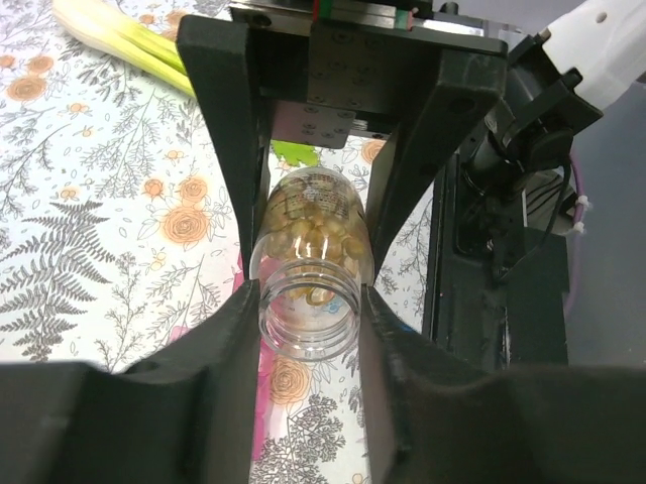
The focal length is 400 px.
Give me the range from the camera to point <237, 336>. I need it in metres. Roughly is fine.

Looks like 0.09m.

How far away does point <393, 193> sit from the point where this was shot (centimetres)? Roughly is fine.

16cm or so.

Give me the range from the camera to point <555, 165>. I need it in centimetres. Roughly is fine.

I'd say 34cm.

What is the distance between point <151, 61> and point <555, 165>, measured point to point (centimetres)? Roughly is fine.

Best guess: 43cm.

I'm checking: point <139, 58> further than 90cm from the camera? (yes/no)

No.

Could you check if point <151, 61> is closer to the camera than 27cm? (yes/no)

No.

